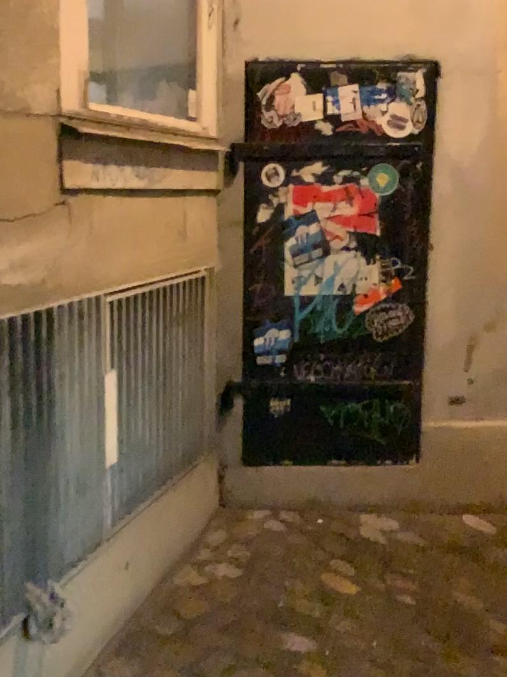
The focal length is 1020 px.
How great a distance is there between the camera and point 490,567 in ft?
9.80

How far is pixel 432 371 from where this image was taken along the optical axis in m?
3.29

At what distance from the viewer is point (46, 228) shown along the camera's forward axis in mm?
2047

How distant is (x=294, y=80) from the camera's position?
3.09 meters

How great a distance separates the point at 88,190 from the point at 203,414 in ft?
3.51

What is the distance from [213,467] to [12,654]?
134cm

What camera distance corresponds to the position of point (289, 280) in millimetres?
3174

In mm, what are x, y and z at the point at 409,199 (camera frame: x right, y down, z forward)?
(480, -429, 3205)

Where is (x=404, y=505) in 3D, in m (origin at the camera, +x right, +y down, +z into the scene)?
(0.48, 0.54, 3.32)

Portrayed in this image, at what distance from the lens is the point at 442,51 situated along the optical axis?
3.14 metres

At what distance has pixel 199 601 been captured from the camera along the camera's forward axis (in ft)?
8.82

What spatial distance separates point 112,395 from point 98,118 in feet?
2.15

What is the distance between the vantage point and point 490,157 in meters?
3.20

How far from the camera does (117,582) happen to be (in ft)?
8.22

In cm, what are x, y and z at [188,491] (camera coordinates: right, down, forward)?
(-19, 45, 302)
